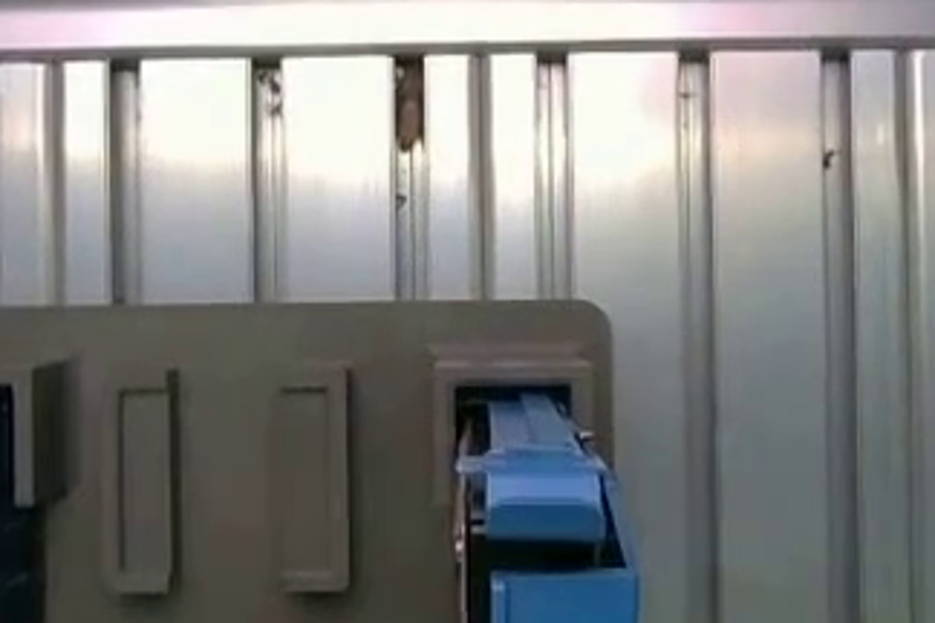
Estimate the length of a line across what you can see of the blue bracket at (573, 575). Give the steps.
Real size ~ 2.0 cm
Opposite edges: (488, 586), (632, 568)
Size in pixels = sqrt((632 - 488)**2 + (586 - 568)**2) = 145 px
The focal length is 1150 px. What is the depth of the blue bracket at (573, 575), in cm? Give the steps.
Distance = focal length * real size / size in pixels = 1150 * 2.0 / 145 = 15.9 cm
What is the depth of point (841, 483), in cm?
32.1
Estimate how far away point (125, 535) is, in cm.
30.0
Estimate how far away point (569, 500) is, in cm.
15.6
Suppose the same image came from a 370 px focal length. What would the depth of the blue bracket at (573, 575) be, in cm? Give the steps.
Distance = focal length * real size / size in pixels = 370 * 2.0 / 145 = 5.1 cm
